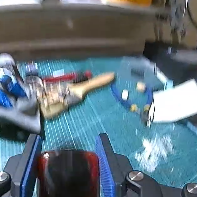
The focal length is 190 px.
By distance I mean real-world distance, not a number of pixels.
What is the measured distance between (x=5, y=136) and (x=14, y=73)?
0.116 metres

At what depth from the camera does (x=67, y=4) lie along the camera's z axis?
347 mm

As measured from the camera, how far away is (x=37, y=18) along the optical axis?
0.428m

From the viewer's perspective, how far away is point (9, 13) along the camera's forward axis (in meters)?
0.393

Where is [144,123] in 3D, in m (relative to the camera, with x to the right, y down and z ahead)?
(0.075, 0.040, 0.307)

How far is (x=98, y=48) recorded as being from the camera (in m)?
0.501

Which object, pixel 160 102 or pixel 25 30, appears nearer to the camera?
pixel 160 102

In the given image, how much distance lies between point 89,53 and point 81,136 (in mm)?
270

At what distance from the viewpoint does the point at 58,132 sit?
0.265 metres

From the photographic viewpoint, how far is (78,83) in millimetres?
355

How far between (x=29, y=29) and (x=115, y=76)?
241 millimetres

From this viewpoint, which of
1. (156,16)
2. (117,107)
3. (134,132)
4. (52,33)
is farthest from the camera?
(156,16)

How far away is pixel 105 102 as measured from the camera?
33.6 centimetres

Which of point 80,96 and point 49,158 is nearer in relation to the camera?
point 49,158

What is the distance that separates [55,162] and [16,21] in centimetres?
42.3

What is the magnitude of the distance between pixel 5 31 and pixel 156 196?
47.3 centimetres

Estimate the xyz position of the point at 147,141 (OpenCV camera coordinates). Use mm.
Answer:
(73, 63, 276)

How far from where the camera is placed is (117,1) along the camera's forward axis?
36.2cm

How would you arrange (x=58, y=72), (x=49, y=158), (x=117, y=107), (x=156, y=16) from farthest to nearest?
(x=156, y=16) → (x=58, y=72) → (x=117, y=107) → (x=49, y=158)

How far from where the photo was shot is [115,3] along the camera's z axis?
0.367 m

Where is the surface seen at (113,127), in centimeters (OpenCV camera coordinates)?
(2.4, 4.4, 28.9)

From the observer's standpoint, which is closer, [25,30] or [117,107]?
[117,107]

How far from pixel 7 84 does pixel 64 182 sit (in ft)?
0.604
